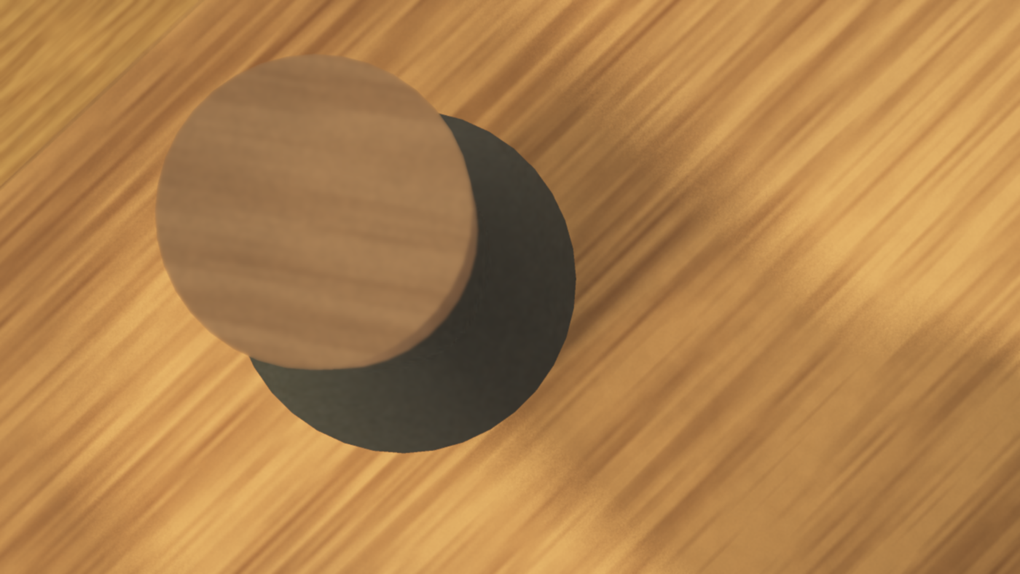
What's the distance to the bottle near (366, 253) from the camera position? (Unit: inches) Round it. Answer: ~4 inches.
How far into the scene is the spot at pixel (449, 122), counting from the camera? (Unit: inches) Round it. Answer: ~8 inches.
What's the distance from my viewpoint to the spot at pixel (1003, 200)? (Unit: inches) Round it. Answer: ~14 inches.
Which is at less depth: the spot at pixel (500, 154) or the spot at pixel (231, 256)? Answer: The spot at pixel (231, 256).
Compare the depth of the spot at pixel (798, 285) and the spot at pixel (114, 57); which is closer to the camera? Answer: The spot at pixel (798, 285).
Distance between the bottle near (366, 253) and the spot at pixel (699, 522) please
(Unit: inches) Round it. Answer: ~10 inches.
